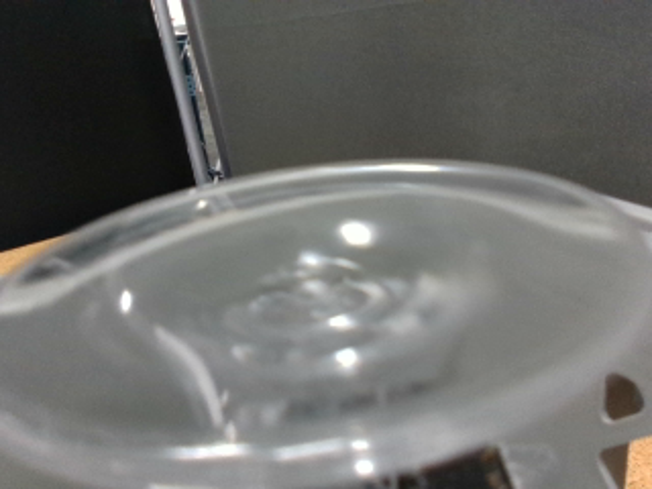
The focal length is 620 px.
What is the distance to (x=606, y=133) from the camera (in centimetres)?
28.8

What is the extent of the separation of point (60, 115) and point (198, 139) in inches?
5.91

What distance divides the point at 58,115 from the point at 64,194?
0.274 feet

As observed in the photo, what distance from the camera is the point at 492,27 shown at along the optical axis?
32.4 cm

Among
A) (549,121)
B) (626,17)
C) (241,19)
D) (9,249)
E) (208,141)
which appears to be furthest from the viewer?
(208,141)

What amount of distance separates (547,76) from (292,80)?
0.265 metres

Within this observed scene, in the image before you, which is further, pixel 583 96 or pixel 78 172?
pixel 78 172

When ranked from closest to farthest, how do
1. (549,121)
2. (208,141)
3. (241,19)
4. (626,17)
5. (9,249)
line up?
(626,17) < (549,121) < (241,19) < (9,249) < (208,141)

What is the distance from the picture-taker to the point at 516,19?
309 mm

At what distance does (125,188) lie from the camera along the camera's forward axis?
707 millimetres

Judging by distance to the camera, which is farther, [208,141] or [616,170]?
[208,141]

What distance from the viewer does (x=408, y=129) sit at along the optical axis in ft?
1.342

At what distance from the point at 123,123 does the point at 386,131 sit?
1.247ft

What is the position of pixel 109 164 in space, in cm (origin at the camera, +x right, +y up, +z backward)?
(-25.2, 8.8, -69.3)

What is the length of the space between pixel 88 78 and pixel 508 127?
1.626ft

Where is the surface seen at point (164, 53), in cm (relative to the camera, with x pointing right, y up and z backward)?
(-19.3, 21.2, -70.0)

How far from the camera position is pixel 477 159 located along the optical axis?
36.3 cm

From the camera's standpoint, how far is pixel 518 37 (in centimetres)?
31.3

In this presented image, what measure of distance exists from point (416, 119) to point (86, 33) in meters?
0.425

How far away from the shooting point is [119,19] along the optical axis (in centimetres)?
66.7

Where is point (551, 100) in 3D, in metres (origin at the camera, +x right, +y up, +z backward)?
(0.105, 0.070, -0.307)

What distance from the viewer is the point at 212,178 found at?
761 millimetres

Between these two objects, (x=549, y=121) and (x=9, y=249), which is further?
(x=9, y=249)
